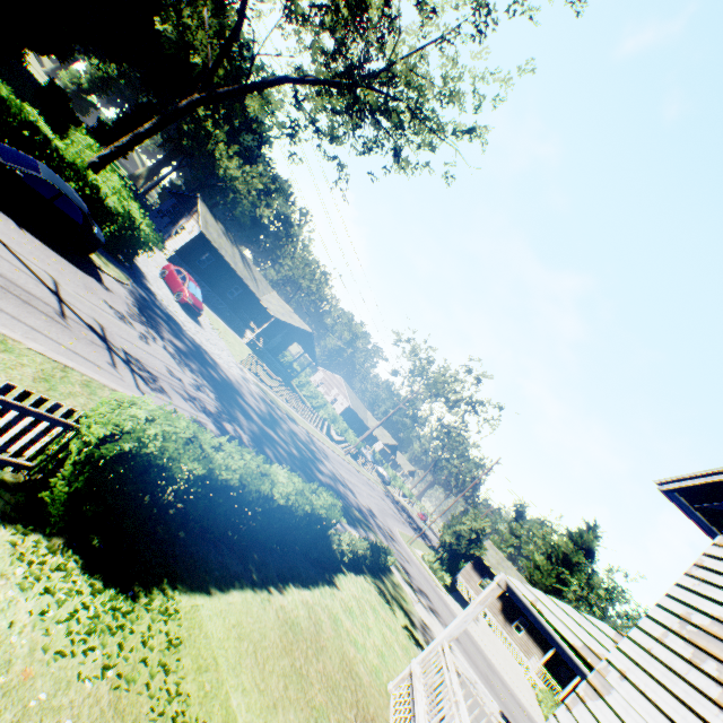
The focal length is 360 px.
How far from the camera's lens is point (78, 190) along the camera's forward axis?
52.2 ft

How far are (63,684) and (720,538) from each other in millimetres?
9280

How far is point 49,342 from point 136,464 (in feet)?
17.0

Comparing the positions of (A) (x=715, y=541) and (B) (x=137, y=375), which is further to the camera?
(B) (x=137, y=375)

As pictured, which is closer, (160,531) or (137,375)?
(160,531)

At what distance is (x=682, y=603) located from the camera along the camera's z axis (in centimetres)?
546

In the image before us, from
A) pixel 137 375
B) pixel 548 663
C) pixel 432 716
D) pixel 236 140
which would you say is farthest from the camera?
pixel 236 140

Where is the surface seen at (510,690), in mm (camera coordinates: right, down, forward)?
(9856, 21848, 23984)

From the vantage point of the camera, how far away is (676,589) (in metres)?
5.75

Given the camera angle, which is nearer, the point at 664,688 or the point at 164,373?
the point at 664,688

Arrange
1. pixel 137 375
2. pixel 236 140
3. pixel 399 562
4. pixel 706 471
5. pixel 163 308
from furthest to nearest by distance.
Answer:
pixel 236 140
pixel 399 562
pixel 163 308
pixel 137 375
pixel 706 471

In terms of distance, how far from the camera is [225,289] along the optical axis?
40344 mm

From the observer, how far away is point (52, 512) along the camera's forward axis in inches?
190

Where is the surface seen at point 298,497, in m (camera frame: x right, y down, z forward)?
(-1.58, 3.43, 9.10)

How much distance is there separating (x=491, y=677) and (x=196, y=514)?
83.5 ft

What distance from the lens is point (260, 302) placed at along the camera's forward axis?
44.1 metres

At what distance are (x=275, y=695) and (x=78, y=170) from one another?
1990 cm

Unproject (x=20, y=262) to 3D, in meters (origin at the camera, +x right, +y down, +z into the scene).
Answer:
(-9.22, -2.68, 9.79)

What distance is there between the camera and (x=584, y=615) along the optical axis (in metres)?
6.75

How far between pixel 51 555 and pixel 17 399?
6.83 ft

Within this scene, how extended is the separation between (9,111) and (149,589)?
58.7 ft

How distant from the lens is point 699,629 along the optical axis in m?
4.95

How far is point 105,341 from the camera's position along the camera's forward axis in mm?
10672
